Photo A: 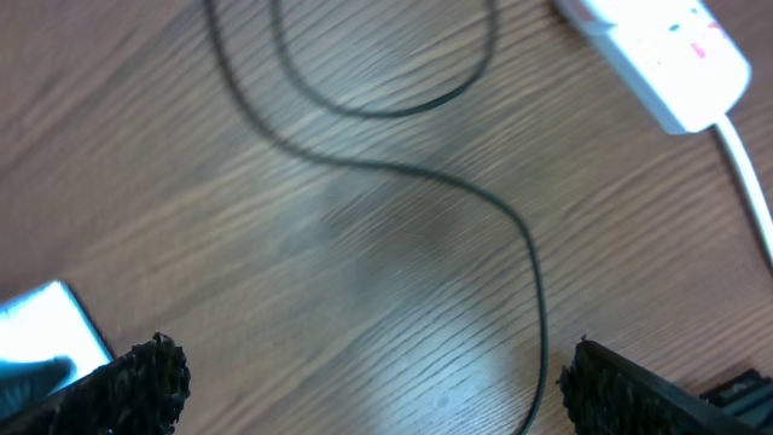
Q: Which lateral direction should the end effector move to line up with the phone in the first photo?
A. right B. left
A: B
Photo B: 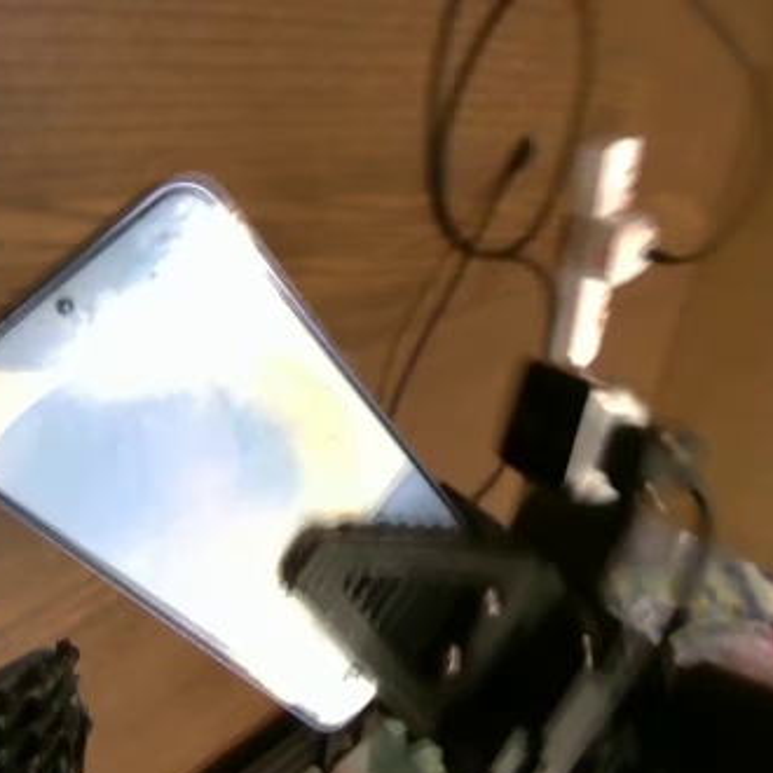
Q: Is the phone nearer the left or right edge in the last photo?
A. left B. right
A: A
